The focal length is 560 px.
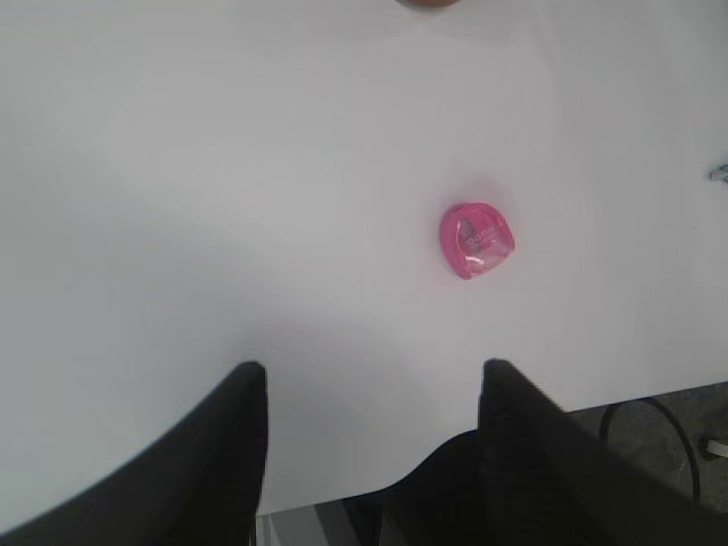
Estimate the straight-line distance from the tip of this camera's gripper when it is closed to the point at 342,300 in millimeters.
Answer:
187

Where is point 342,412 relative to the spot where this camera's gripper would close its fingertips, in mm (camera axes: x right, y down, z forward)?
(-15, 56, 191)

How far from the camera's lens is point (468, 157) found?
322mm

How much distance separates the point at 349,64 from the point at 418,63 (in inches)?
1.54

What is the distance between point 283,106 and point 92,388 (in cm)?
16.9

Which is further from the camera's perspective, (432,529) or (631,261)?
(631,261)

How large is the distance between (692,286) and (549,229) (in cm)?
11.3

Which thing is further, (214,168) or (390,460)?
(390,460)

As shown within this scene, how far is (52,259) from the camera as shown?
26.7cm

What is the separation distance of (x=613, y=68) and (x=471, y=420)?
9.05 inches

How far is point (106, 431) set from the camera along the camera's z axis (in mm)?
278

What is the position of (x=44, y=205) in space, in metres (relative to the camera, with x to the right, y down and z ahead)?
(-0.150, -0.023, 0.264)

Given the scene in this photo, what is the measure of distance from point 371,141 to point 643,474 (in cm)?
24.9

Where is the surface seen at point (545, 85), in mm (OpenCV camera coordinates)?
(107, -99, 333)

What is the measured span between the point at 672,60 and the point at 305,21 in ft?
0.767

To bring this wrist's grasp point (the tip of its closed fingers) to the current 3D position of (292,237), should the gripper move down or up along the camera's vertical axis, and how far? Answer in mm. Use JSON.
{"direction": "up", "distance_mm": 41}

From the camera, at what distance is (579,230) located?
346mm

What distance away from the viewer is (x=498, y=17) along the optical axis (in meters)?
0.322

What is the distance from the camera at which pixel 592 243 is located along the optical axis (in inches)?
13.72

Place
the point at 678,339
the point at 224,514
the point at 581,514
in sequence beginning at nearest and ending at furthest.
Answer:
1. the point at 581,514
2. the point at 224,514
3. the point at 678,339

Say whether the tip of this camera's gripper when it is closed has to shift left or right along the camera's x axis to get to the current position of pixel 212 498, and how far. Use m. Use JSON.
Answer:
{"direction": "left", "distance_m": 0.025}

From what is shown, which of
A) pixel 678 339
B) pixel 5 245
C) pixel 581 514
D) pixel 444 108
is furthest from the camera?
pixel 678 339

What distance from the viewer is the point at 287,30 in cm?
29.0

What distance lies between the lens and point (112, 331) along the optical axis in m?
0.276

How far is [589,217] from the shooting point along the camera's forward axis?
347mm

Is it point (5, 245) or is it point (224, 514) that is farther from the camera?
point (5, 245)

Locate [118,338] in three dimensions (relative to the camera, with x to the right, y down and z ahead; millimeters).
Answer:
(-121, 41, 277)
